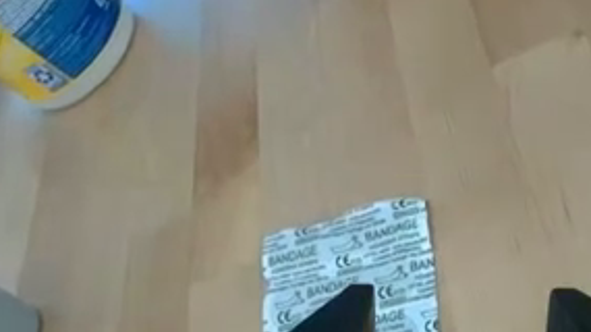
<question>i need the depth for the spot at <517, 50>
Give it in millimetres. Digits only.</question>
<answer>326</answer>
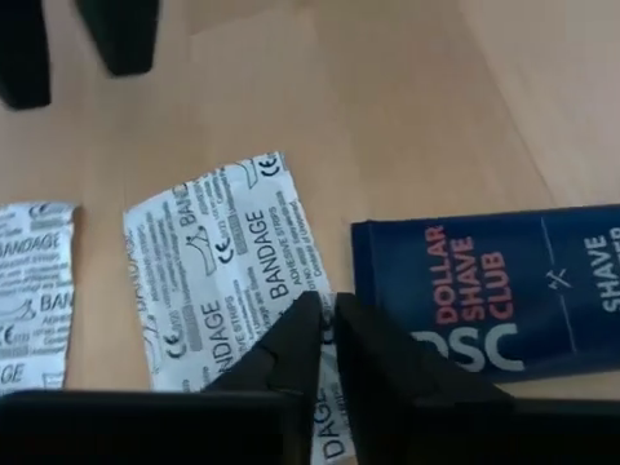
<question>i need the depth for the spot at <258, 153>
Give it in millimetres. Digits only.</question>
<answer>135</answer>
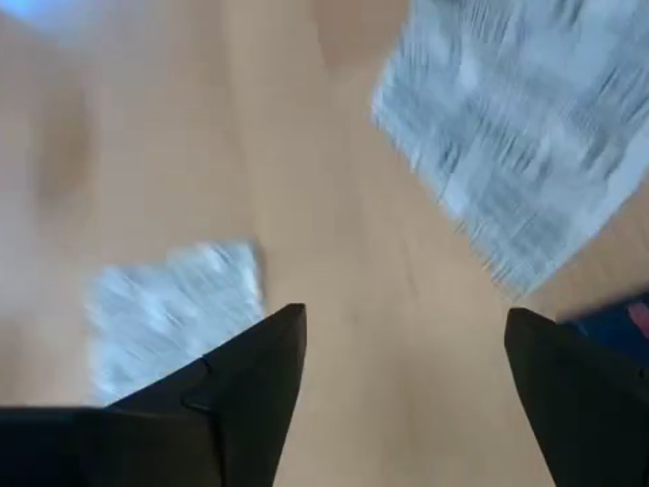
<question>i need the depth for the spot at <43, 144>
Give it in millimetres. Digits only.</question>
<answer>270</answer>
